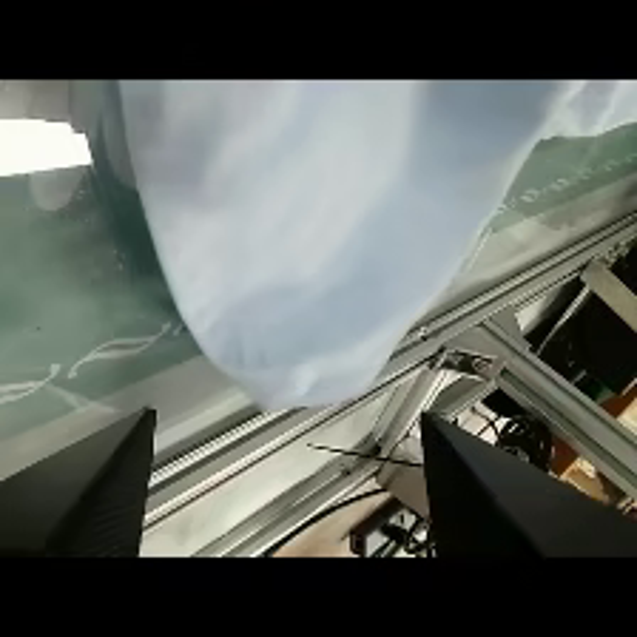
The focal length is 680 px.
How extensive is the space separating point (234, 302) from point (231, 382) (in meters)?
0.049

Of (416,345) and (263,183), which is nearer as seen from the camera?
(263,183)

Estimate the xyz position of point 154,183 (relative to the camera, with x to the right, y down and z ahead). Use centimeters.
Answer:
(-3.3, -3.4, 15.7)

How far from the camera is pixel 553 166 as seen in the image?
356mm

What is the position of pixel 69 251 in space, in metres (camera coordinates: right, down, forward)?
(-0.052, -0.018, 0.156)

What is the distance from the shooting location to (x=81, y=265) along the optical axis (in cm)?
16.1

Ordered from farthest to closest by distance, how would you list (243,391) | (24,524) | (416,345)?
1. (416,345)
2. (243,391)
3. (24,524)

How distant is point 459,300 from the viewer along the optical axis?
0.389 metres

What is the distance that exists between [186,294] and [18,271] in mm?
53

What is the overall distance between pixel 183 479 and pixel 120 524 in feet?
0.544

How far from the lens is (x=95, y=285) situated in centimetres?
16.9

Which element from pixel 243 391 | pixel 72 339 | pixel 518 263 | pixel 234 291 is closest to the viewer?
pixel 72 339

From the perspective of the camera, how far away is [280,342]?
0.237 m

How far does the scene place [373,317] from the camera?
0.810 ft

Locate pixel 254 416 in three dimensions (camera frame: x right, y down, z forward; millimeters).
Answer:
(-17, 36, 284)

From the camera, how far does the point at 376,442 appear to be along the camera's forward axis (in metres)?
0.470

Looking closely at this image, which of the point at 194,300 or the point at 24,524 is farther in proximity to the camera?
the point at 194,300

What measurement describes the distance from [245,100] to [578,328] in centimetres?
51.9

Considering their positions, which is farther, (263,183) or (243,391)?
(243,391)

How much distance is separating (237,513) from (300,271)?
0.186 metres

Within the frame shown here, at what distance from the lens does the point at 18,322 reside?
0.517 ft

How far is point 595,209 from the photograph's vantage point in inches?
18.57

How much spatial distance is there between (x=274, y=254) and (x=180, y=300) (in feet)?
0.112
